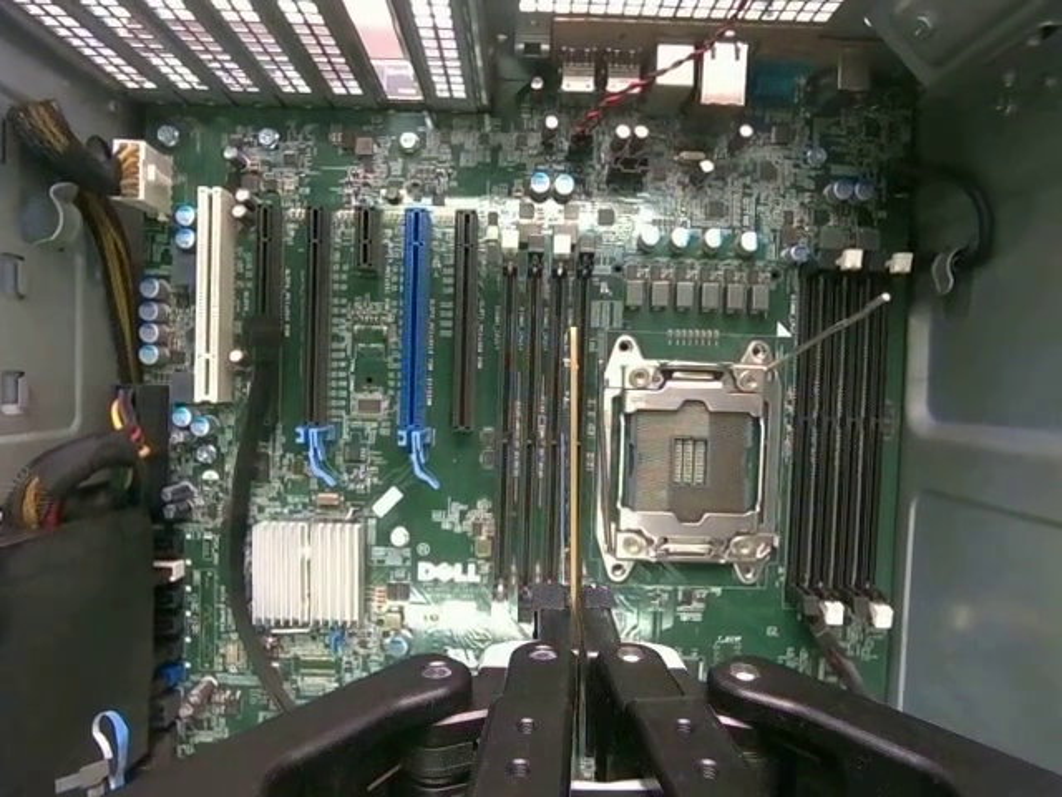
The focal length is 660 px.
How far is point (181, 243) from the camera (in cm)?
26.3
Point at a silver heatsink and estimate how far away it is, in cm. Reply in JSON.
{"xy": [307, 573], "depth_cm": 27.1}
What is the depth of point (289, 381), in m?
0.274
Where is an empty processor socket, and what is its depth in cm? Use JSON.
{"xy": [691, 459], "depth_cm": 27.4}
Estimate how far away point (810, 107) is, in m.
0.271
